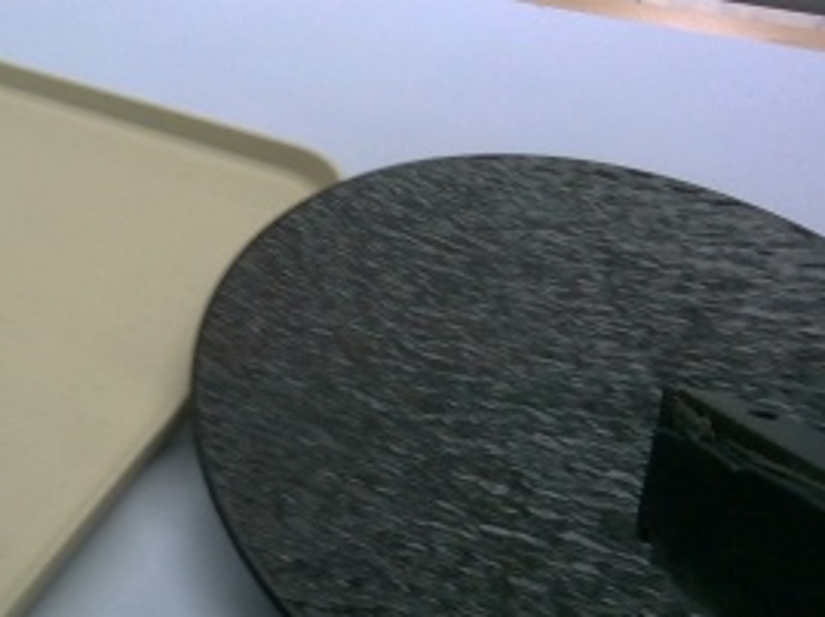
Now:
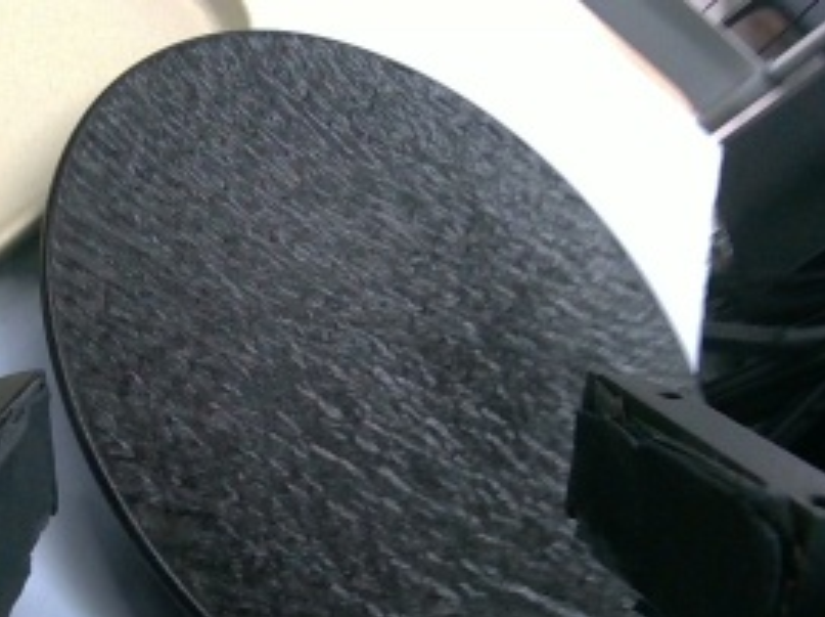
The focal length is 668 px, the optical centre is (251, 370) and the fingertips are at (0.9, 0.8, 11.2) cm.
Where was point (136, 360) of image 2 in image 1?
[287, 485]
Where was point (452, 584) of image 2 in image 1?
out of view
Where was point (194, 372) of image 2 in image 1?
[346, 483]
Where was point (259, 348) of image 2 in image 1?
[406, 447]
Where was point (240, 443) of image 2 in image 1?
[403, 538]
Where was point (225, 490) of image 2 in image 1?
[394, 584]
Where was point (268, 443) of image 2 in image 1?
[433, 532]
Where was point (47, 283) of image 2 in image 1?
[199, 440]
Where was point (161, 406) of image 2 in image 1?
[317, 520]
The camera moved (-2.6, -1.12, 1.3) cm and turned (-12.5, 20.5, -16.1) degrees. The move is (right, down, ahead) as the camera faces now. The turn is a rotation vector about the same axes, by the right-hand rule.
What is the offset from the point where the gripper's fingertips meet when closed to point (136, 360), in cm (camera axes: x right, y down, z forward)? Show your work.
Match in image 1: (287, 485)
Lens distortion: small
With the camera's turn undone = (287, 485) rotated by (12.5, -20.5, 16.1) degrees = (31, 311)
Disparity in x = 31 - 136 = -105 px
Pixels from centre = 31 - 251 = -220 px
Depth = (focal length * move right - pixels from centre * move ahead) / disparity = (668 * (-2.6) - (-220) * 1.3) / (-105) = (-1736.8 - (-286)) / (-105) = -1450.8 / (-105) = 13.8 cm
Right of the camera = (x - centre x) * depth / focal length = (136 - 251) * 13.8 / 668 = -2.4 cm
Down from the camera = (y - centre y) * depth / focal length = (360 - 370) * 13.8 / 668 = -0.2 cm
From the fingertips = (right, down, depth) - fingertips = (-2.4, -0.2, 13.8) - (0.9, 0.8, 11.2) = (-3.3, -1.0, 2.6) cm
Between the fingers? no
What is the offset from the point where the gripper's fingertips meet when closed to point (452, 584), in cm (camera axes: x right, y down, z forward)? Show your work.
Match in image 1: out of view, so can't triangulate
Depth by eye ~ 15.3 cm
Right of the camera = (x - centre x) * depth / focal length = (452 - 251) * 15.3 / 668 = 4.6 cm
Down from the camera = (y - centre y) * depth / focal length = (584 - 370) * 15.3 / 668 = 4.9 cm
From the fingertips = (right, down, depth) - fingertips = (4.6, 4.9, 15.3) - (0.9, 0.8, 11.2) = (3.7, 4.1, 4.1) cm
Between the fingers? no
